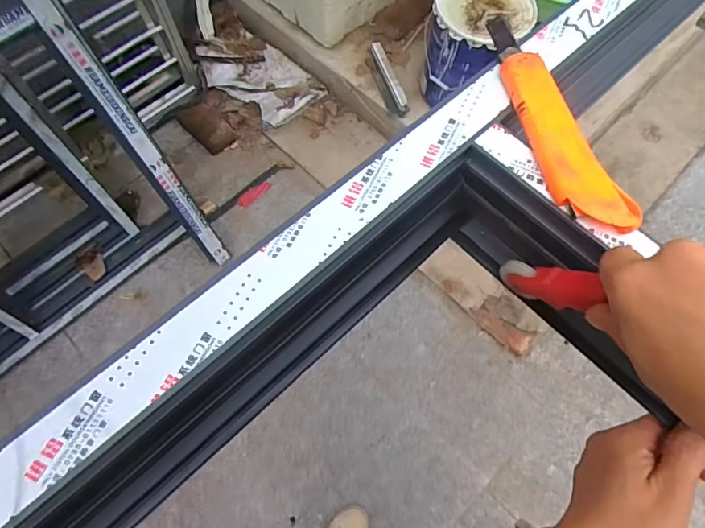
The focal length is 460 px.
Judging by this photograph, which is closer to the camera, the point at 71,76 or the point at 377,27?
the point at 71,76

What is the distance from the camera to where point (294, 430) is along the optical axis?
1.311 meters

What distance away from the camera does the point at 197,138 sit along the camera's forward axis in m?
1.710

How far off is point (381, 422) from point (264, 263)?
117.2 cm

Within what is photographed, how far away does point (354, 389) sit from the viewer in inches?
53.90

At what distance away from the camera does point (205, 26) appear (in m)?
1.850

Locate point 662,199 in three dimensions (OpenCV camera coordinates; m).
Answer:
(1.116, -0.233, 1.663)

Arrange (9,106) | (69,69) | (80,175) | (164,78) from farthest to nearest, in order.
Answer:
(164,78) → (80,175) → (9,106) → (69,69)

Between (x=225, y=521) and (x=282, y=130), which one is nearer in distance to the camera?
(x=225, y=521)

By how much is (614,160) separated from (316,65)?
1.148 meters

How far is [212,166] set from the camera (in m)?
1.690

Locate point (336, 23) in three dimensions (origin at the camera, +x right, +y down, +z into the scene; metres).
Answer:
(-0.058, -0.851, 1.638)

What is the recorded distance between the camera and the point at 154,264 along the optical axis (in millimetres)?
1480

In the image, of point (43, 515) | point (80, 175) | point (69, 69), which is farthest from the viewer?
point (80, 175)

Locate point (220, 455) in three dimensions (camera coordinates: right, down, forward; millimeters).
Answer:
(-370, 536, 1291)

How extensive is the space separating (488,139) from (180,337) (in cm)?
23.2

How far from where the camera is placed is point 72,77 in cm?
101.5

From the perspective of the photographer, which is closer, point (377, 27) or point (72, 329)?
point (72, 329)

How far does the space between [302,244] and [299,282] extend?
25mm

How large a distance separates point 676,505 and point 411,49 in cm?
173.5

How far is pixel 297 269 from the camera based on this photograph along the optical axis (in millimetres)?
270

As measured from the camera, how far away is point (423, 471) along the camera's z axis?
1293 millimetres

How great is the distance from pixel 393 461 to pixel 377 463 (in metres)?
0.046
